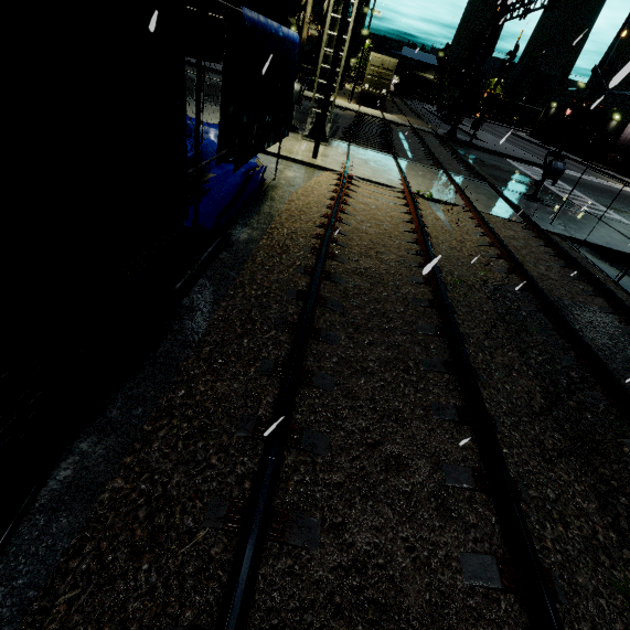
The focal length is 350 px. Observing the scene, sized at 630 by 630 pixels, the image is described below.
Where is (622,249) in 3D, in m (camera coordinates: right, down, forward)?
(10.57, -2.25, 11.83)

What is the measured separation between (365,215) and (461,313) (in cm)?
395

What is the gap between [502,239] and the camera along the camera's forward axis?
8806 mm

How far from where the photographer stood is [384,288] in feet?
19.2

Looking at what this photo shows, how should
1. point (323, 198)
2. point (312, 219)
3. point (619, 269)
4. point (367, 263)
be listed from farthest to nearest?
1. point (619, 269)
2. point (323, 198)
3. point (312, 219)
4. point (367, 263)

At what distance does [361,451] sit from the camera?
3.27m

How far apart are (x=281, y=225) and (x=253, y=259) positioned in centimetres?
161

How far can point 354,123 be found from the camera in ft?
69.0

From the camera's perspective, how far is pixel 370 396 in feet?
12.6

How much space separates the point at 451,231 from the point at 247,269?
6.52 meters

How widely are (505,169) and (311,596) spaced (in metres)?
27.0

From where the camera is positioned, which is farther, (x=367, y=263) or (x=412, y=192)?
(x=412, y=192)

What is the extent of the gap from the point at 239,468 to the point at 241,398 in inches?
28.5

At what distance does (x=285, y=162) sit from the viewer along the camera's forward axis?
11.3 metres

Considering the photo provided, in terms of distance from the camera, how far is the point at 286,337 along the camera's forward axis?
4.29 m

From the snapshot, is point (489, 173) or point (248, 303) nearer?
point (248, 303)

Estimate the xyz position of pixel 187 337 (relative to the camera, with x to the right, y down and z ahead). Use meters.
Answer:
(-1.50, 0.25, 4.18)

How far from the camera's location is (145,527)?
97.8 inches

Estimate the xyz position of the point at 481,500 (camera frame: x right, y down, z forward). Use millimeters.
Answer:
(1489, 1653, 3133)

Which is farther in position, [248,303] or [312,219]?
[312,219]

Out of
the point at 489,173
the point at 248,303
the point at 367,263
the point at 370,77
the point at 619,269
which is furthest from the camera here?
the point at 370,77

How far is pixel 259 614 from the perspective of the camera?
7.21 feet

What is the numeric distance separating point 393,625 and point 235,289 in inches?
157
